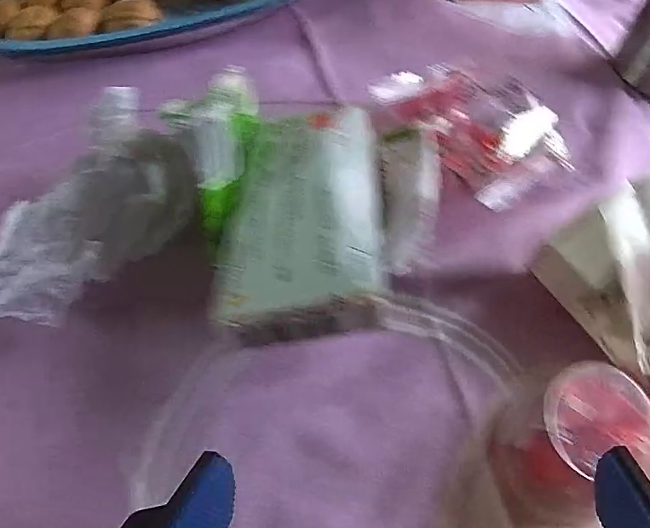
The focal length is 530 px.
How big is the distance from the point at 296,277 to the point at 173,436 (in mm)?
73

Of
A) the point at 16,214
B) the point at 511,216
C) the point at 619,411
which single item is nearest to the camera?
the point at 619,411

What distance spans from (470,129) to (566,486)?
146 mm

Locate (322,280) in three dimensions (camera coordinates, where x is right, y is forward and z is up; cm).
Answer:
(-0.1, 13.6, -0.4)

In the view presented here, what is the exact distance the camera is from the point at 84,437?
160 millimetres

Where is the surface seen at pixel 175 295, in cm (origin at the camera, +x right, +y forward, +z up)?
(-5.7, 19.5, -1.1)

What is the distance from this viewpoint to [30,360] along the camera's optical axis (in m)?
0.174

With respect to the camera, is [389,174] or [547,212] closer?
[389,174]

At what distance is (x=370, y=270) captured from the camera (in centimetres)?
13.6

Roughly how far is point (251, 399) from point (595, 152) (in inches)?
9.22

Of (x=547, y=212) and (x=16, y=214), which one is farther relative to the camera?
(x=547, y=212)

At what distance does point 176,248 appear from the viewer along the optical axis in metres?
0.208

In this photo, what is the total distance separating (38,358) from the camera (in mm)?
175

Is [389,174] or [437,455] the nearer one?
[437,455]

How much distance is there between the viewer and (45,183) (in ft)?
0.734

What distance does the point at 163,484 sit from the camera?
15.4 centimetres

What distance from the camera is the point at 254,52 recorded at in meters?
0.293

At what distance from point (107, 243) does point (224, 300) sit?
0.212 feet

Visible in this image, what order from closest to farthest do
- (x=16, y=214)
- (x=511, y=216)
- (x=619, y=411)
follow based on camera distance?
(x=619, y=411) < (x=16, y=214) < (x=511, y=216)

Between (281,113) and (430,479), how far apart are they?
0.187 metres

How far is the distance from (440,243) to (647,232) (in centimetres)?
8.7

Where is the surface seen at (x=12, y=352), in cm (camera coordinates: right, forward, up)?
(-12.2, 17.5, -3.0)

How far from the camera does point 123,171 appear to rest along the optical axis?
0.187m
